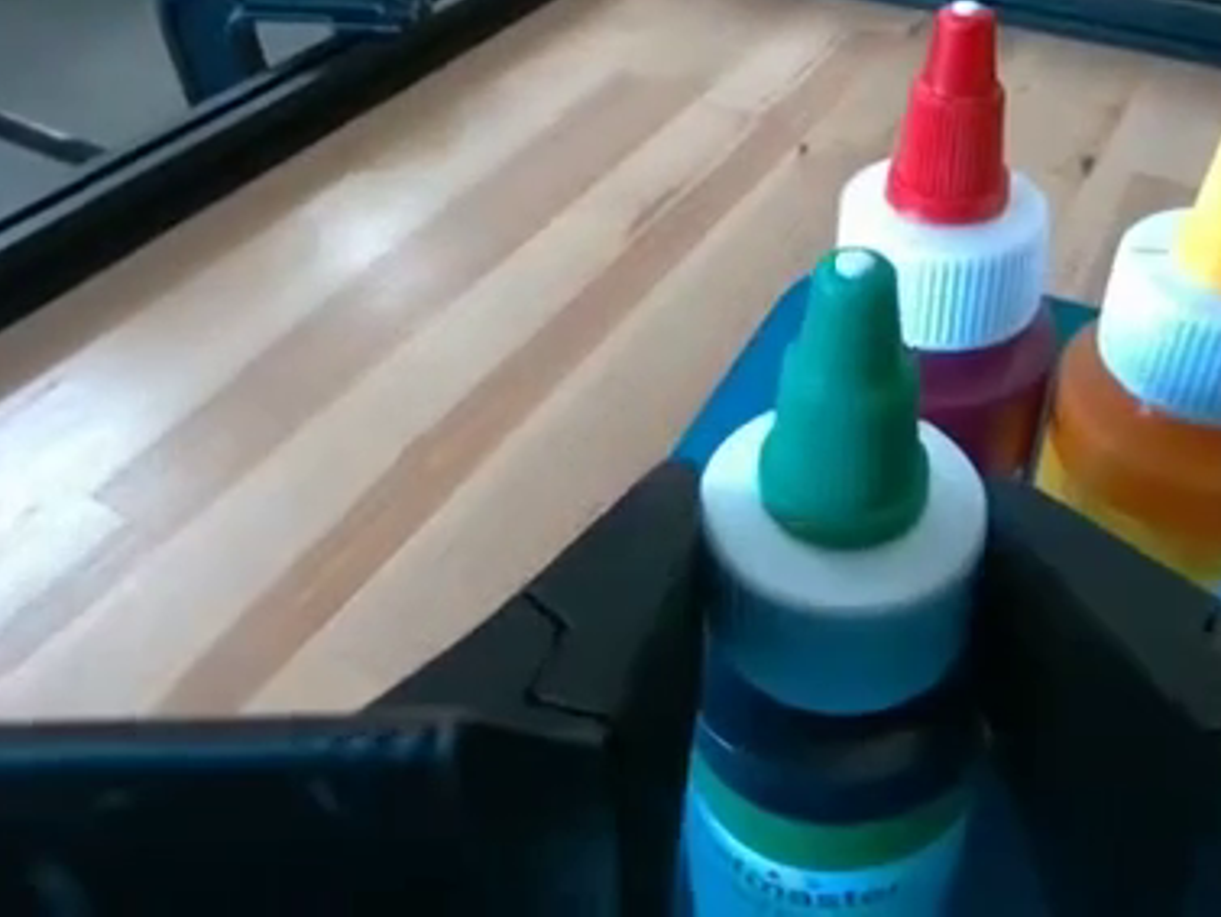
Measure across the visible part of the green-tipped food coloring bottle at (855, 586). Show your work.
Physical size ≈ 2.1 cm
Edge pixels: (718, 579), (970, 593)
Size in pixels = √((970 − 718)² + (593 − 579)²) = 252 px
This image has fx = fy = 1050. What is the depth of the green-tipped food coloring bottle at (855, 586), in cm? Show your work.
Depth = focal length × physical size / size in pixels = 1050 × 2.1 / 252 = 8.8 cm
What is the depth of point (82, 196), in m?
0.288
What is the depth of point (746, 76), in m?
0.379
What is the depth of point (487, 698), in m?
0.060
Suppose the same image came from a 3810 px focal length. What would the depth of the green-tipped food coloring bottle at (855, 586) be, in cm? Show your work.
Depth = focal length × physical size / size in pixels = 3810 × 2.1 / 252 = 31.8 cm
